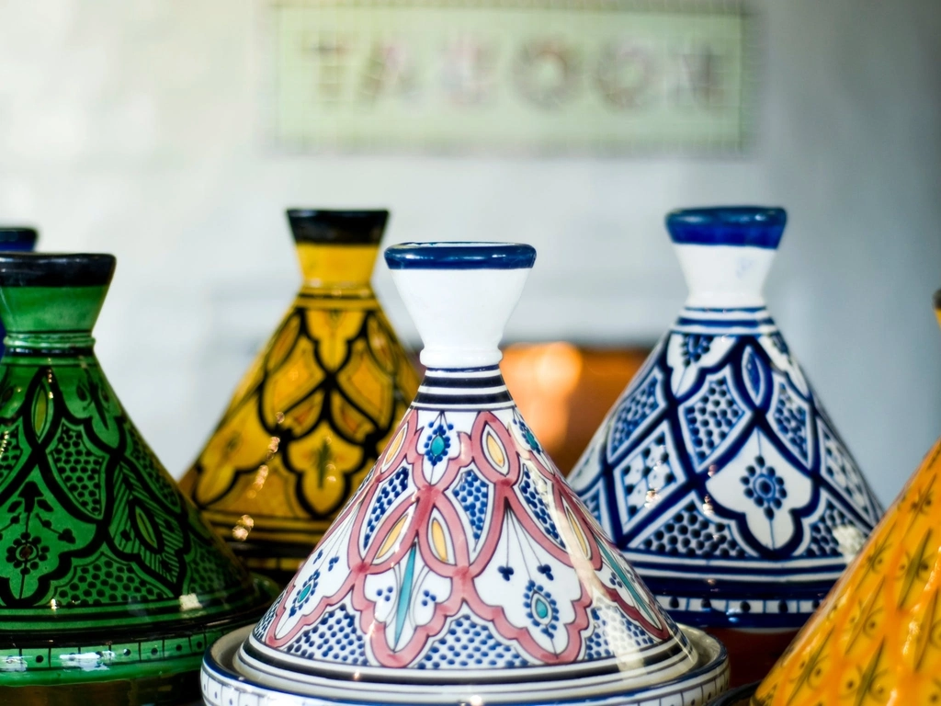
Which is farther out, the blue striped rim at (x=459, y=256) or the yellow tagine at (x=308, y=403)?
The yellow tagine.
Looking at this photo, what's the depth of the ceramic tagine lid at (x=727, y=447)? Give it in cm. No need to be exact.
Roughly 97 cm.
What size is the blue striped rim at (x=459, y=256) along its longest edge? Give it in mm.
Roughly 64 mm.
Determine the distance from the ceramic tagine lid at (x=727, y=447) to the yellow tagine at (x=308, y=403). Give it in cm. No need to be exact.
Roughly 25 cm.
